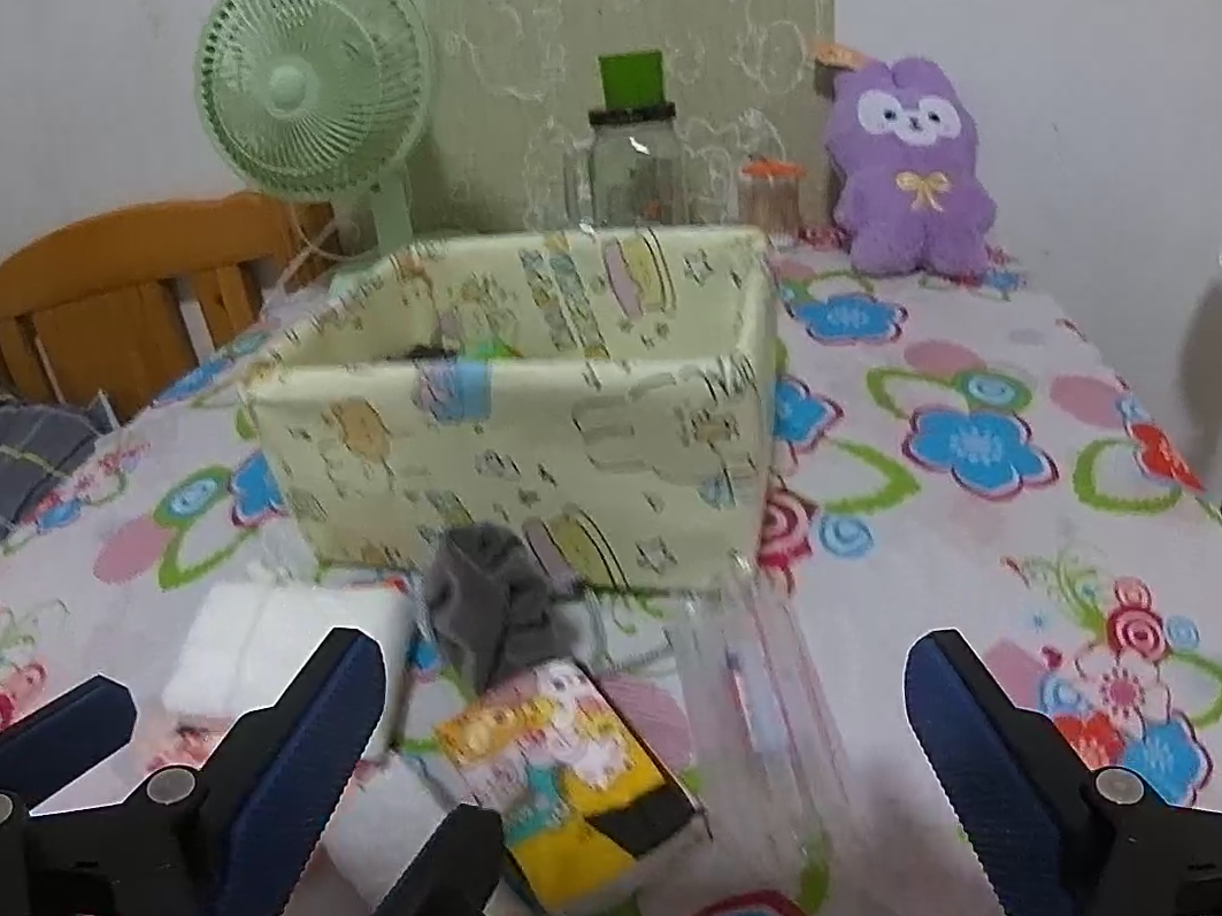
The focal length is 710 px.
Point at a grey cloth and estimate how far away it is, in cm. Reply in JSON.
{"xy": [486, 587], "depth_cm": 20.7}
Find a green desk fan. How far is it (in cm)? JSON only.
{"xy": [314, 58], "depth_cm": 42.9}
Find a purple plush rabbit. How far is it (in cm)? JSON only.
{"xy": [914, 204], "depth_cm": 51.0}
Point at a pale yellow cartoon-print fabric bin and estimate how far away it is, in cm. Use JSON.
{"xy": [621, 441], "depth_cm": 22.6}
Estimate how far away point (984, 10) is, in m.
0.527
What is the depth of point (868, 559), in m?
0.271
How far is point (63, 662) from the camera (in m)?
0.241
